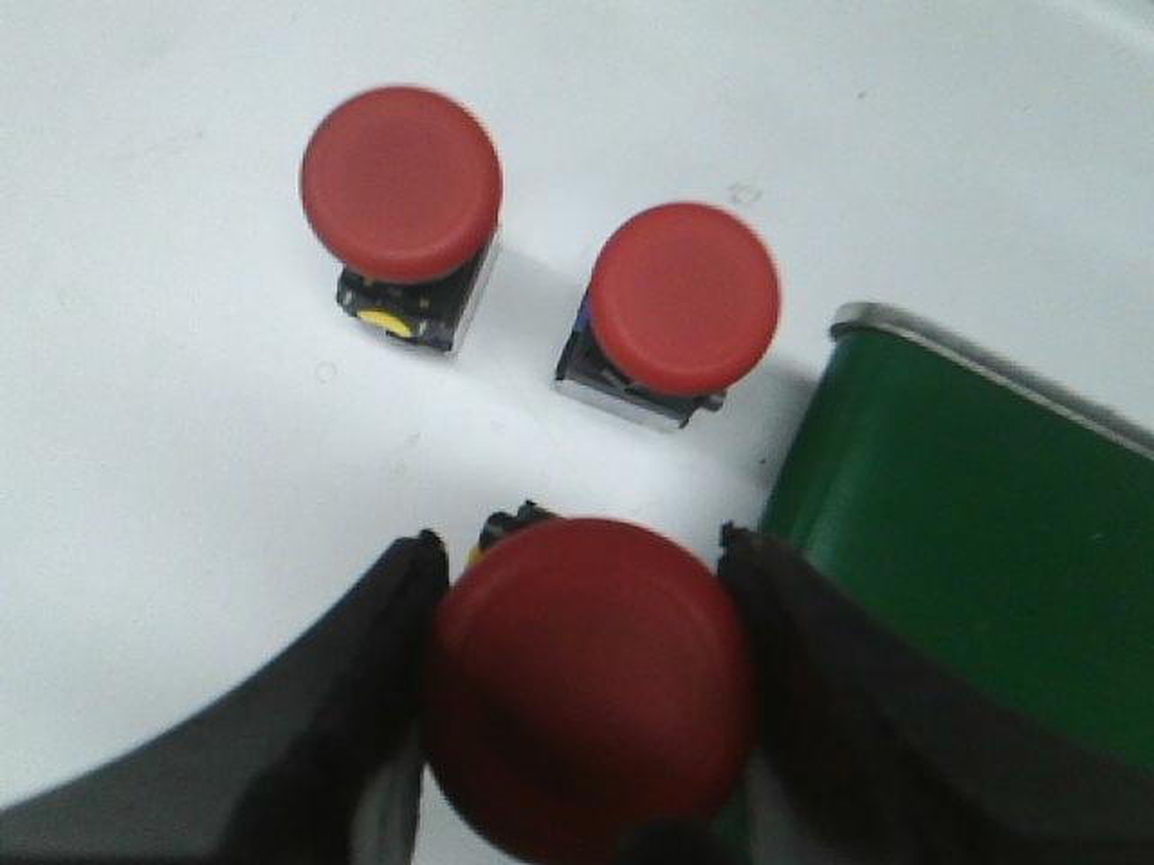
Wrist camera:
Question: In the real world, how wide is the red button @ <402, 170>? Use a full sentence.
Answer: A gripper closing on the red button @ <402, 170> needs an opening of about 38 millimetres.

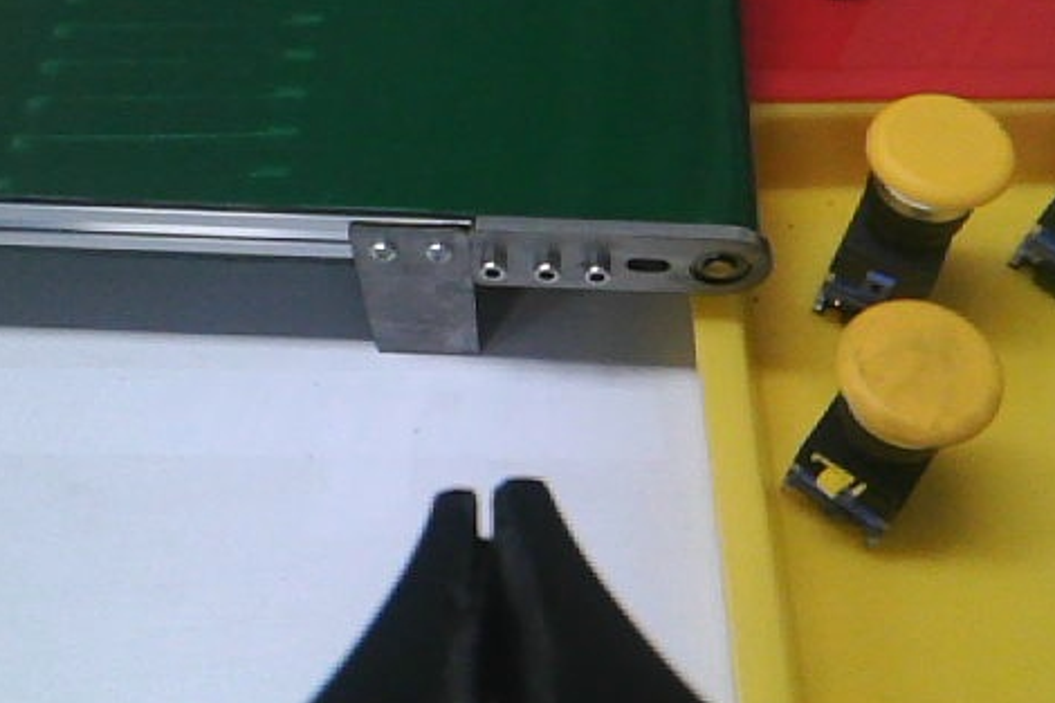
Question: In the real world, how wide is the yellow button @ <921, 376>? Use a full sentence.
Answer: A gripper closing on the yellow button @ <921, 376> needs an opening of about 37 millimetres.

